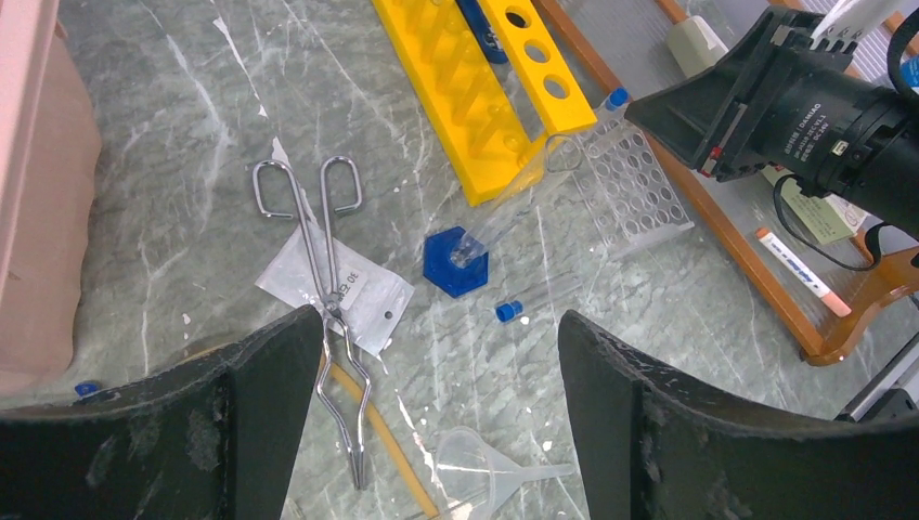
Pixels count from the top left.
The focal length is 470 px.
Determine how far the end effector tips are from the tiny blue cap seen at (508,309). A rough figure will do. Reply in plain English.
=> The straight-line distance between the gripper tips and the tiny blue cap seen at (508,309) is 22 centimetres.
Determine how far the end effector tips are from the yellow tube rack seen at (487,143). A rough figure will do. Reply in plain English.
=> The straight-line distance between the gripper tips and the yellow tube rack seen at (487,143) is 28 centimetres.
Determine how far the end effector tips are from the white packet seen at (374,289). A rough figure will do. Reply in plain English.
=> The straight-line distance between the gripper tips and the white packet seen at (374,289) is 20 centimetres.
